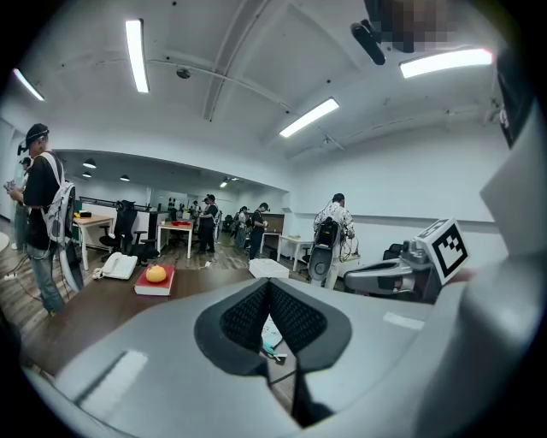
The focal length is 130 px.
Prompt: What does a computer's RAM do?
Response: It temporarily holds the data and programs the computer is using so they can be reached quickly.

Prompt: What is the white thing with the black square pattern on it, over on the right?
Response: A square visual marker tag

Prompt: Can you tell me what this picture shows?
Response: A fisheye view past a gripper's dark jaws shows a large white-walled room with a brown table in front and several people standing around desks, some wearing backpack-like gear.

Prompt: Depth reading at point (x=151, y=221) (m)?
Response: 2.09m.

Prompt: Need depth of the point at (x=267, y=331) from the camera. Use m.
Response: 0.35m.

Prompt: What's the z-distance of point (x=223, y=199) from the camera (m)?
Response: 5.71m.

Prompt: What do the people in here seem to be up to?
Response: They seem to be working at tables around the room, possibly practising or recording tasks with hand-held grippers.

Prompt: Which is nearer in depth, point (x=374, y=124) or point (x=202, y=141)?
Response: Point (x=374, y=124).

